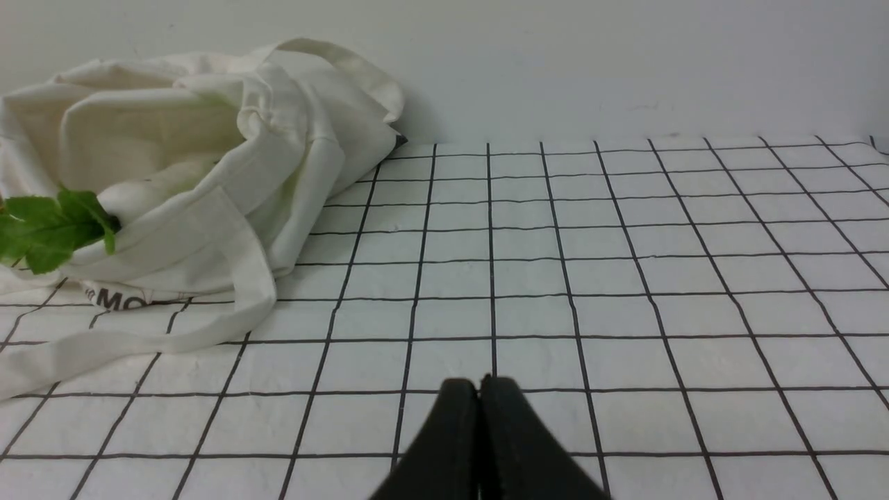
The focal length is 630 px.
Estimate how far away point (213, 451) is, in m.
0.308
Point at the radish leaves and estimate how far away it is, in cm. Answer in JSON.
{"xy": [48, 225], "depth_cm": 37.6}
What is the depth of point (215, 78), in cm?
42.5
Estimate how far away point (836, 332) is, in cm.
37.4
